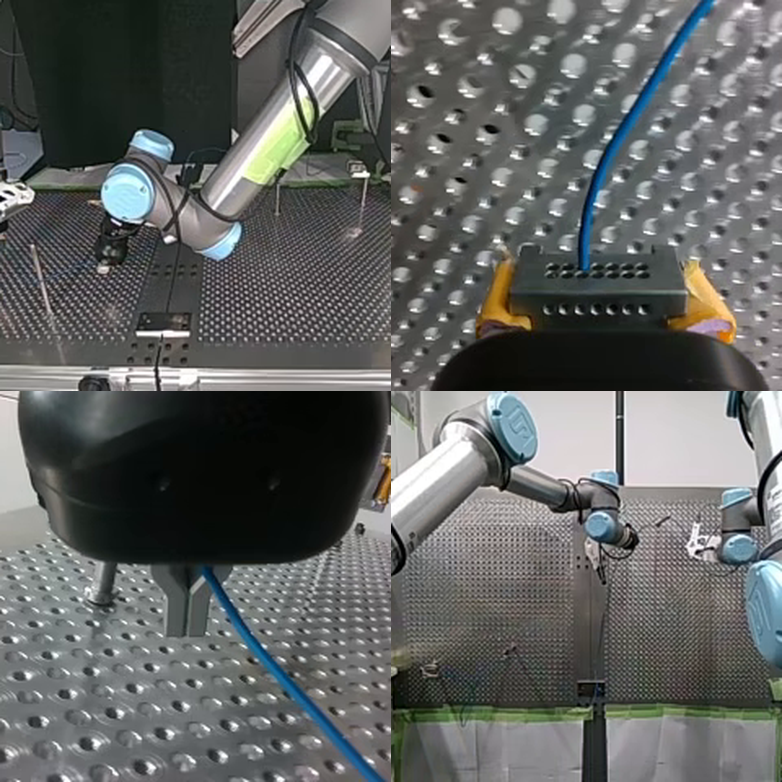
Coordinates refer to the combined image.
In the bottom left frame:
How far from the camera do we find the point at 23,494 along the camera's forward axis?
1.327 m

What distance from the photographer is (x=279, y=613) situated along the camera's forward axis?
316mm

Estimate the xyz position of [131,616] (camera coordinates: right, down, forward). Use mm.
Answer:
(-34, 16, 262)

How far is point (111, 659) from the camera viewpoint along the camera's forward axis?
0.709 ft

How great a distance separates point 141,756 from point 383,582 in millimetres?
340

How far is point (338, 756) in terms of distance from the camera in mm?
191

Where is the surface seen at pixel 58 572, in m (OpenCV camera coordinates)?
(-0.083, -0.008, 0.293)

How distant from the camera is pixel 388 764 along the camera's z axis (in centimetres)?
19.4

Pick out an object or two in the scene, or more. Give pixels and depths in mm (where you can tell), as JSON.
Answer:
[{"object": "thin blue cable", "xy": [279, 680]}, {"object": "upright post", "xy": [105, 583], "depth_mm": 264}]

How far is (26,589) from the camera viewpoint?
262 mm

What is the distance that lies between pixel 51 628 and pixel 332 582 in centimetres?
25.5

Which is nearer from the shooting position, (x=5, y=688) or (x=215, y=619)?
(x=5, y=688)

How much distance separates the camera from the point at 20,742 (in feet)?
0.506

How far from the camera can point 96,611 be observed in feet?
0.844

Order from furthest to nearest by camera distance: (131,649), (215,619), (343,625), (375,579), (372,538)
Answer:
1. (372,538)
2. (375,579)
3. (343,625)
4. (215,619)
5. (131,649)

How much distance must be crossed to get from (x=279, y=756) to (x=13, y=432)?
4.248 feet

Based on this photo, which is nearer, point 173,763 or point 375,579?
point 173,763

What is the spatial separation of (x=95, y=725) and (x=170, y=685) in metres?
0.046
